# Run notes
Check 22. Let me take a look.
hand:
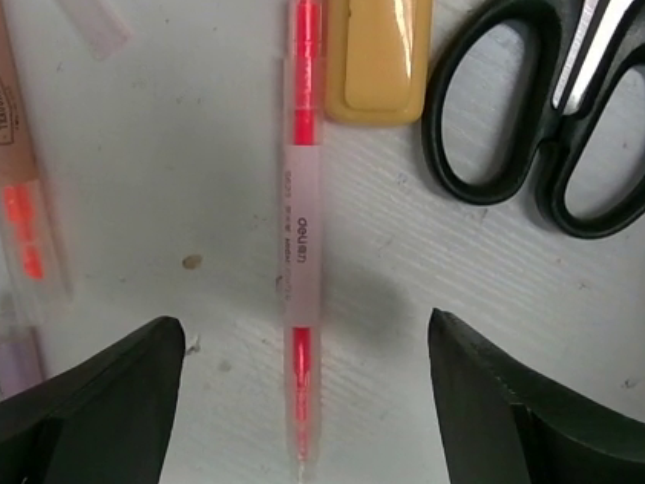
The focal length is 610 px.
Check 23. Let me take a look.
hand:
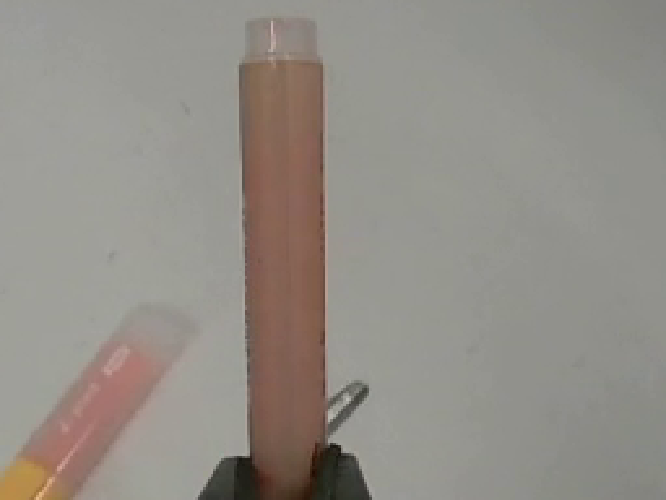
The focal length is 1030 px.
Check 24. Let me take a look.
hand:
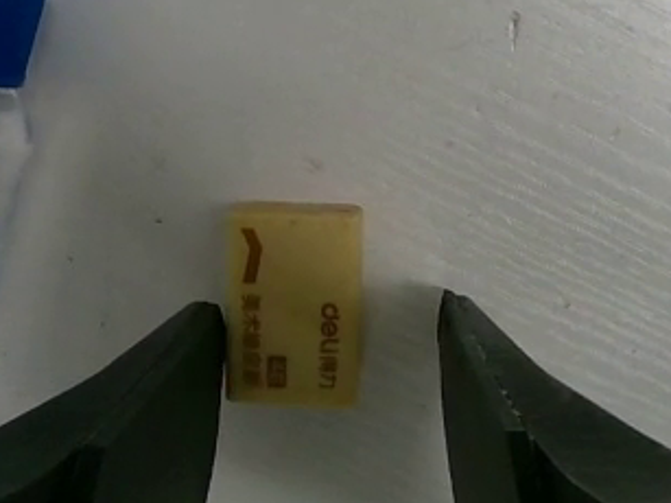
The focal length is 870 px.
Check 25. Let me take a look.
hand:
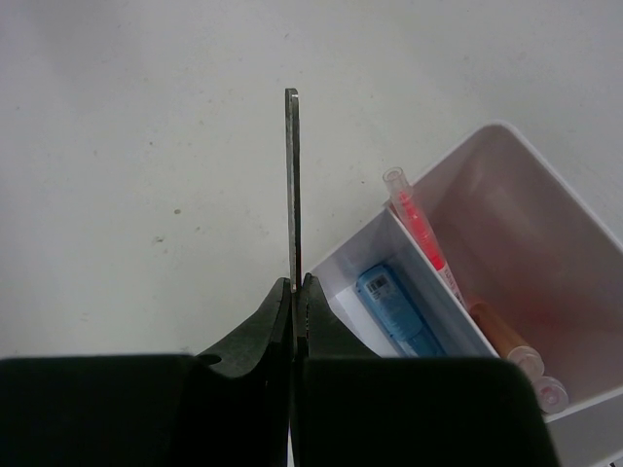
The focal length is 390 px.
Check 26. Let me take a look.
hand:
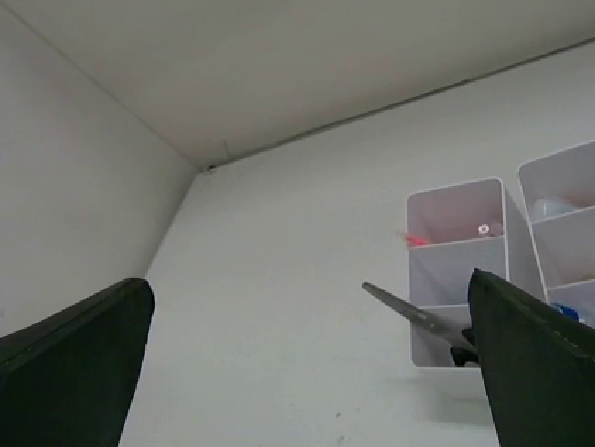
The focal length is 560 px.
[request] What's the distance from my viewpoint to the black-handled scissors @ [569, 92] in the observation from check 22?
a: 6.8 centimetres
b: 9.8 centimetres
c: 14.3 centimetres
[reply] c
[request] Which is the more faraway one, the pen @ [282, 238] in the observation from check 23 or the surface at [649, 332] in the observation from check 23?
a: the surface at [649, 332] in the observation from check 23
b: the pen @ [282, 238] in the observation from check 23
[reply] a
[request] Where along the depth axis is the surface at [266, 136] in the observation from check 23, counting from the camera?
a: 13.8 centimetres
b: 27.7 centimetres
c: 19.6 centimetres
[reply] a
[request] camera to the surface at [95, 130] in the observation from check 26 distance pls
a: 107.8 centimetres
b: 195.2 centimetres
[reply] a
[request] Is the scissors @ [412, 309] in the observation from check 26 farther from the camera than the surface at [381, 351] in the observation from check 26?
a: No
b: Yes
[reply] a
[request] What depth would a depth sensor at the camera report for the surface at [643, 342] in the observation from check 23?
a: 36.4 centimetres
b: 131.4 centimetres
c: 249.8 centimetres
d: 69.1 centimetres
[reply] a
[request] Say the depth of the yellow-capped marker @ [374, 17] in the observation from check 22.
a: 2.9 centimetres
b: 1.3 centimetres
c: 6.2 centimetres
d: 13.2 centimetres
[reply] d
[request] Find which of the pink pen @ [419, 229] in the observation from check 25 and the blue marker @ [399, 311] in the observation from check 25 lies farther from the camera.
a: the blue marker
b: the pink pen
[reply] a
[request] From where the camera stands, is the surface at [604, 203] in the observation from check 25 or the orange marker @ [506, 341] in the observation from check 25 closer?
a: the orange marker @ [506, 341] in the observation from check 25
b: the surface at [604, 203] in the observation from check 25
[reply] a
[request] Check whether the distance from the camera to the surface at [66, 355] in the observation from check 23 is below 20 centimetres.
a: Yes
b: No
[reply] b
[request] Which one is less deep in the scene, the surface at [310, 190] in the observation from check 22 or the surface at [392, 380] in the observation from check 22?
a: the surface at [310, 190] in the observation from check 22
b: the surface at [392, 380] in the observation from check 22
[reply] a
